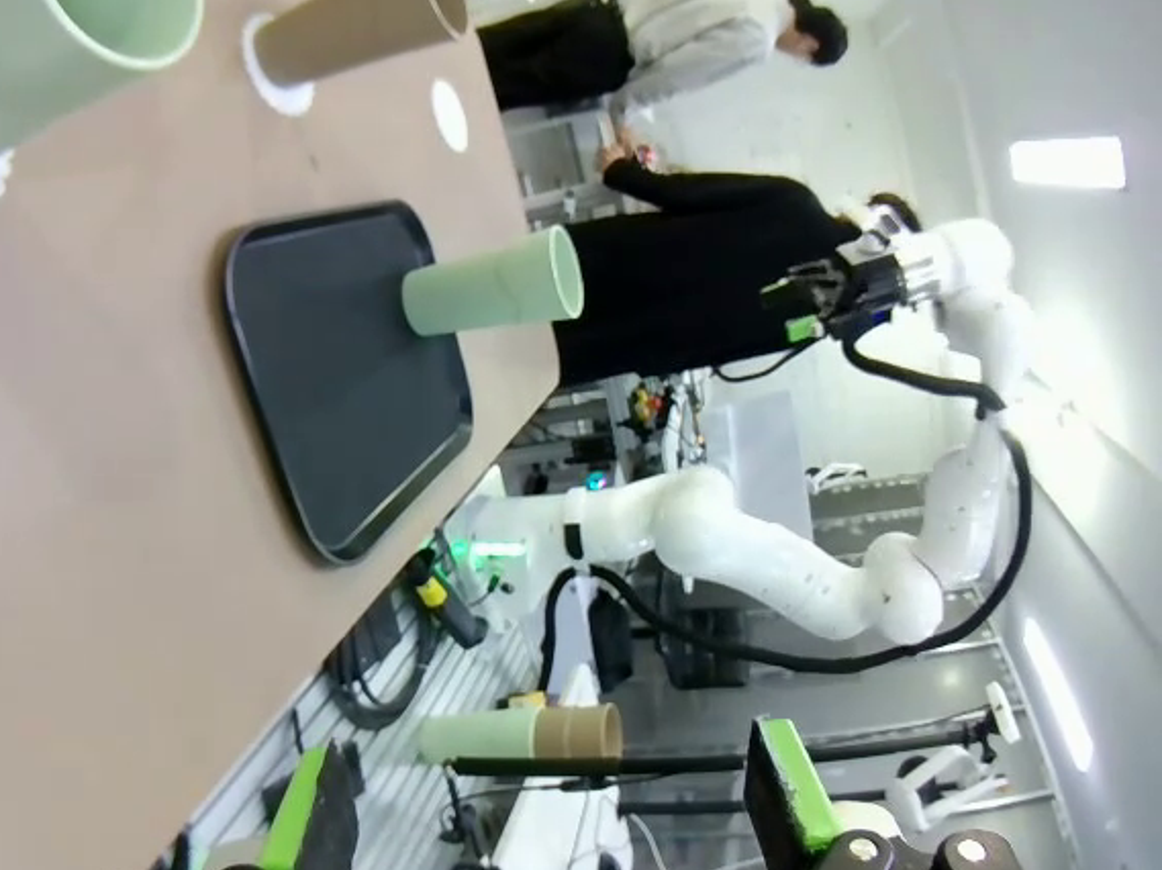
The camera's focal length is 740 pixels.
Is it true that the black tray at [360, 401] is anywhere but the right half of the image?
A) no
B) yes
B) yes

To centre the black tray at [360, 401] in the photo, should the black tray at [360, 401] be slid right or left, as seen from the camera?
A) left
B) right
B) right

